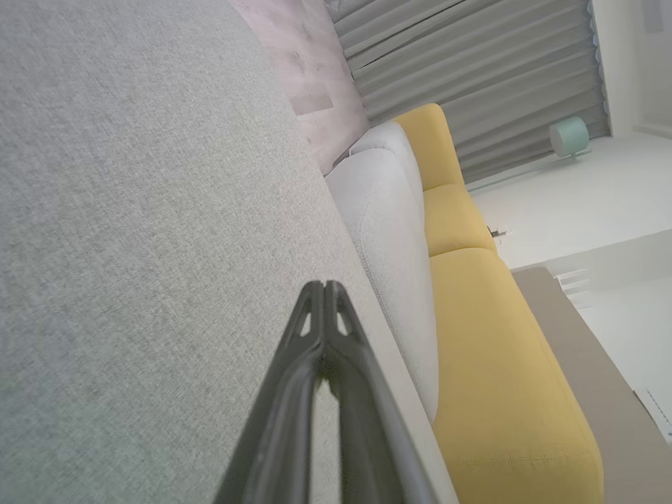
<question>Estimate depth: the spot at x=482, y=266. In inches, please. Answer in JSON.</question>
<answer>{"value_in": 59.0}</answer>
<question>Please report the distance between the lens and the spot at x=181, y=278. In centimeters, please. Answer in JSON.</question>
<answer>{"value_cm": 16.9}</answer>
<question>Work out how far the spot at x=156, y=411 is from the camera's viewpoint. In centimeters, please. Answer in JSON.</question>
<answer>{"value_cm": 13.8}</answer>
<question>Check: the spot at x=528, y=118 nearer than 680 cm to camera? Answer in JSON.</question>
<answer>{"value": true}</answer>
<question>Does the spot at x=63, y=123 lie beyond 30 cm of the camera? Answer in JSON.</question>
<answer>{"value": false}</answer>
